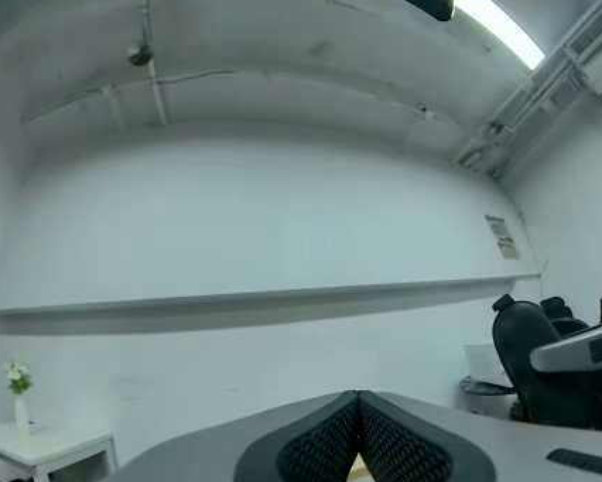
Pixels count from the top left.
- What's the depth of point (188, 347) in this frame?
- Roughly 1.11m.
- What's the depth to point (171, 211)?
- Roughly 1.39m.
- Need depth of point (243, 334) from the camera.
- Roughly 1.18m.
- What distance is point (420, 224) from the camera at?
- Roughly 1.60m.
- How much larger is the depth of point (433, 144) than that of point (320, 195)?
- Roughly 0.54m.
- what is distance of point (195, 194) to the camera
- Roughly 1.48m.
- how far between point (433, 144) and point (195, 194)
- Roughly 2.43m.
